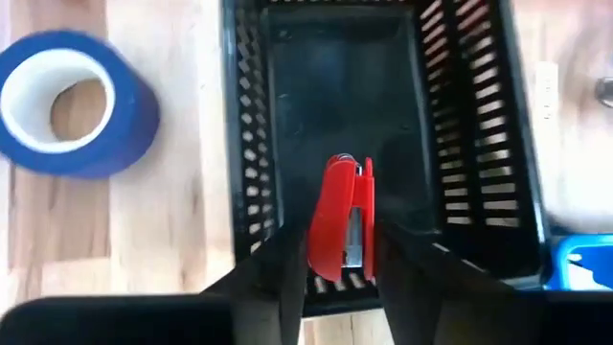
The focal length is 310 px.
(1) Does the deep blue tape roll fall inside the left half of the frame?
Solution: Yes.
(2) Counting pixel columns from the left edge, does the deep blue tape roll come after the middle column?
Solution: No.
